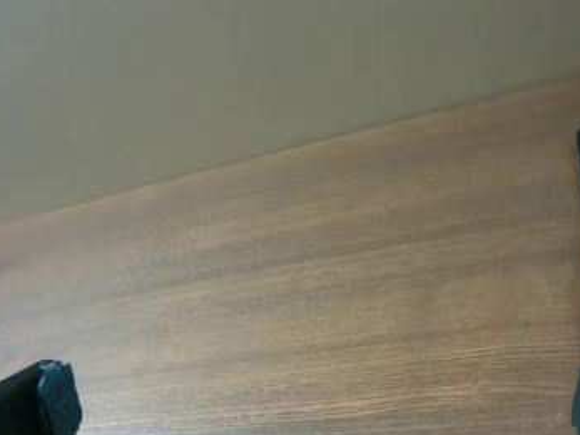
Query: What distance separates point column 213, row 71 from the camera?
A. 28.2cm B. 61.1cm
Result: B. 61.1cm
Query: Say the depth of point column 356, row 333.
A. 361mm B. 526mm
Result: A. 361mm
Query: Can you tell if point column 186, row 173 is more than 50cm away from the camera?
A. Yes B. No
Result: A. Yes
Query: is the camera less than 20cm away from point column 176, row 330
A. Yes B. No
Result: B. No
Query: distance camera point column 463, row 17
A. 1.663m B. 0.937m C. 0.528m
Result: C. 0.528m
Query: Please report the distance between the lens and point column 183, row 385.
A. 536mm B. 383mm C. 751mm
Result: B. 383mm
